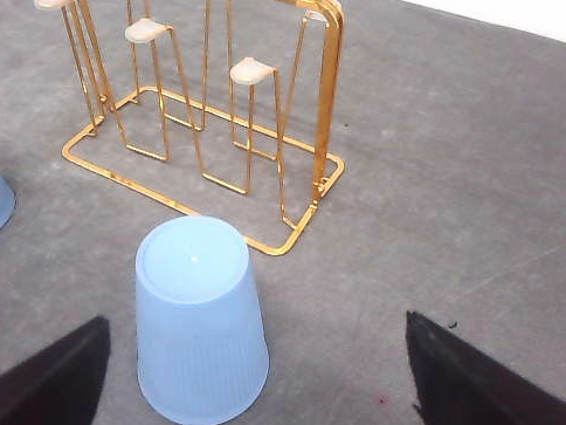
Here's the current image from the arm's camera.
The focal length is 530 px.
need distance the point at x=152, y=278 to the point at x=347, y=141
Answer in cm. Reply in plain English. 29.1 centimeters or so.
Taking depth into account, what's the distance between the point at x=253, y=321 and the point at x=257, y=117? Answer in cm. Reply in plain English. 27.3 centimeters
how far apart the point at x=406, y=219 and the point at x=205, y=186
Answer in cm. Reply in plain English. Around 16.8 centimeters, point to point.
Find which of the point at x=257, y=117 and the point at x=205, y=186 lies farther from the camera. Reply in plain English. That's the point at x=257, y=117.
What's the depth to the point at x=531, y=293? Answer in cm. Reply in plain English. 39.0 centimeters from the camera.
